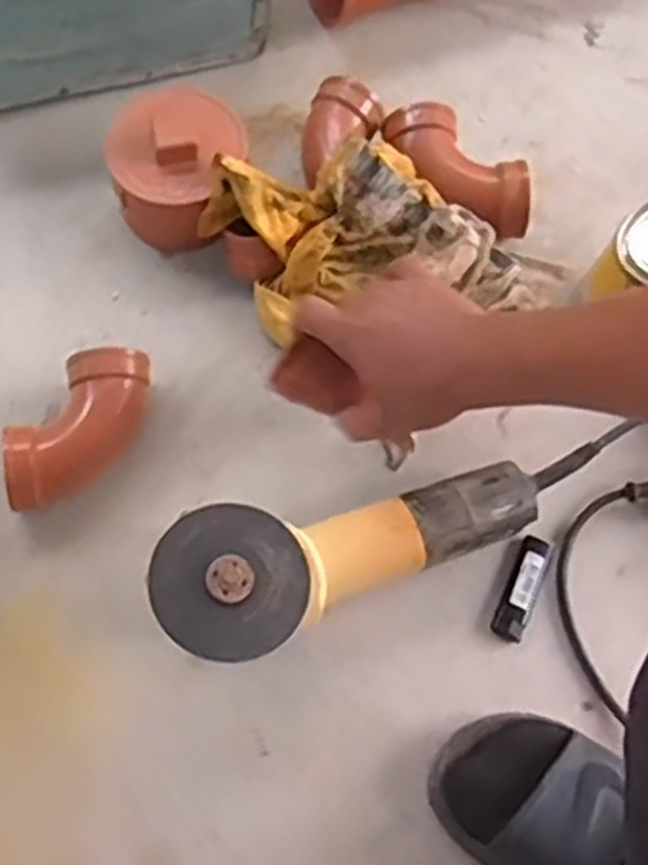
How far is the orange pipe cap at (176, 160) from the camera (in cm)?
73.0
